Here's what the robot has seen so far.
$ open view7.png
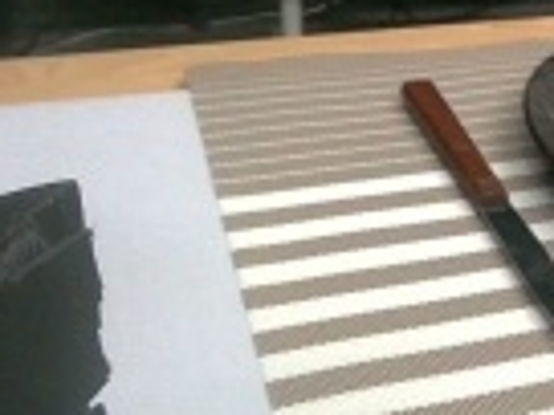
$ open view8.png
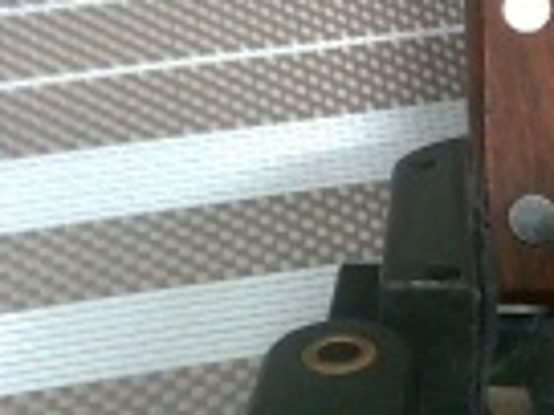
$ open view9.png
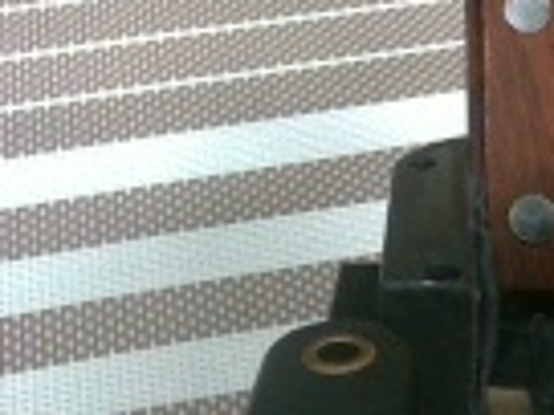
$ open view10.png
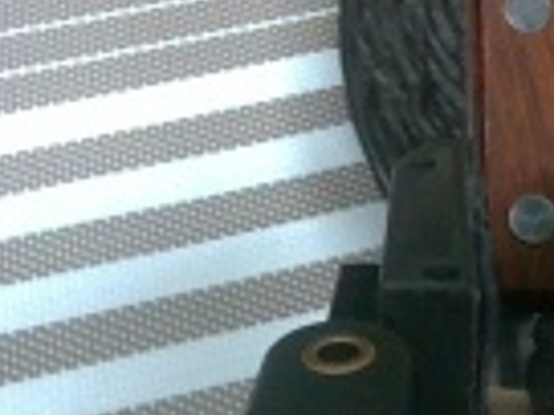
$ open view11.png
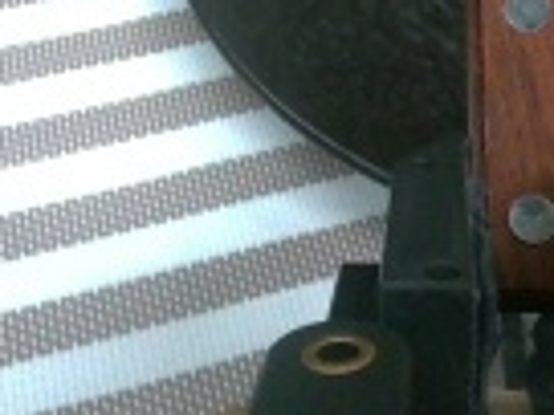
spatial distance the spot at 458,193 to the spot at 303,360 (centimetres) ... 2.6
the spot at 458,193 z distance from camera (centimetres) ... 8.9
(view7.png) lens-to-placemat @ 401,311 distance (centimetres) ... 29.4
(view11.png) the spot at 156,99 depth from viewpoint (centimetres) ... 21.2
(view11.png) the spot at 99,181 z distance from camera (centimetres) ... 20.4
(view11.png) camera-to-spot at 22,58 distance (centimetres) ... 22.1
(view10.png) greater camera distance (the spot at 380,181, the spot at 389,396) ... spot at 380,181
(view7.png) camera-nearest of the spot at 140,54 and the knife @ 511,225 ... knife @ 511,225
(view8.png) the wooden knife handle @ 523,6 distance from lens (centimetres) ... 9.1
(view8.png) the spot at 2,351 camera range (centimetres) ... 12.7
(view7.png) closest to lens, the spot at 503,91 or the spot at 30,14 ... spot at 503,91
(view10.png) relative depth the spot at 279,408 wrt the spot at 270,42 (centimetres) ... -16.4
